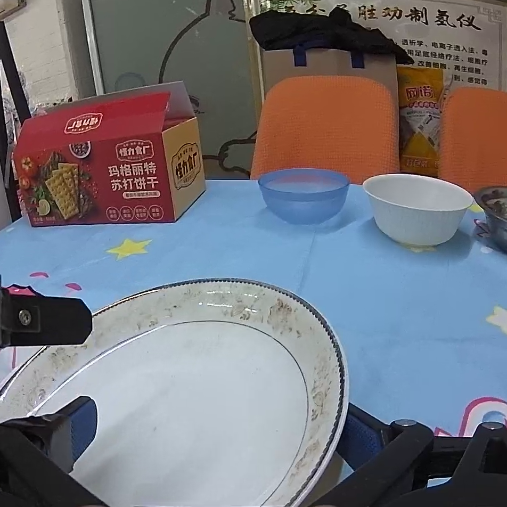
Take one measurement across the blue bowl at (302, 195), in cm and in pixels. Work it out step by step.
Physical size ~ 8.7 cm
Opposite edges: (262, 196), (346, 196)
Apparent size = 346 - 262 = 84 px
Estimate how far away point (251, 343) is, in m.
0.18
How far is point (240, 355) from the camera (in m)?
0.18
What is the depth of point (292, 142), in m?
0.91
